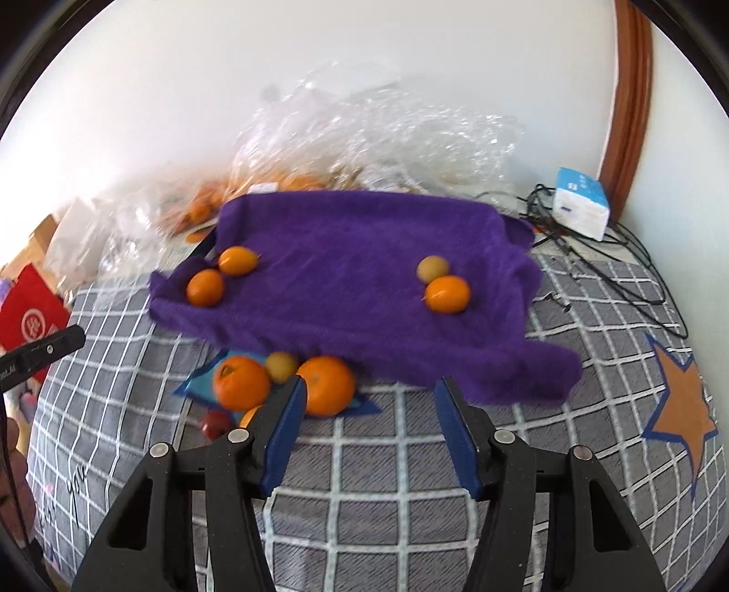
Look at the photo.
<question>For this image, is the camera closer to pixel [177, 337] or not, when compared with pixel [267, 504]?</question>
<answer>Nope.</answer>
<question>Depth reading at pixel [167, 215]?</question>
<answer>Estimated at 31.4 centimetres.</answer>
<question>How far away does pixel [487, 377] sit from the point where this was shot?</question>
<answer>Maybe 16.9 centimetres.</answer>
<question>Please determine how far apart pixel [267, 504] and pixel [167, 215] are.</question>
<answer>roughly 38.9 centimetres</answer>
<question>Pixel [451, 126] is how far from the camera?</question>
<answer>30.1 centimetres.</answer>
